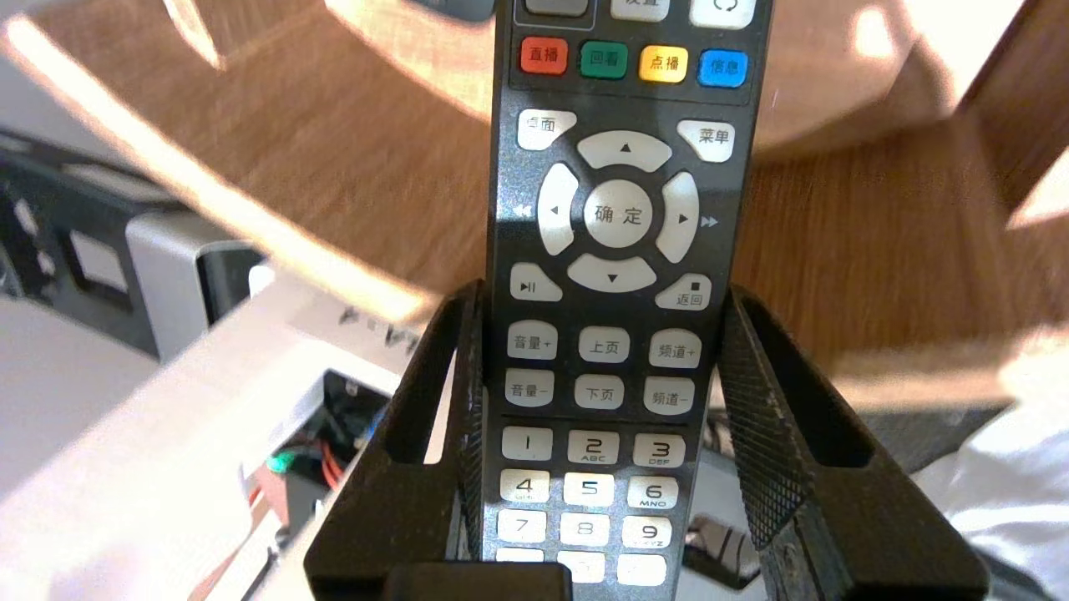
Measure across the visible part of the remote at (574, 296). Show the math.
True span ≈ 4.8 cm
Endpoints: (489, 293), (722, 302)
Span in pixels = √((722 − 489)² + (302 − 293)²) = 233 px
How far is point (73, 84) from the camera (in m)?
0.176
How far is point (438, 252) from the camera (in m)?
0.197
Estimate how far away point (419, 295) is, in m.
0.183
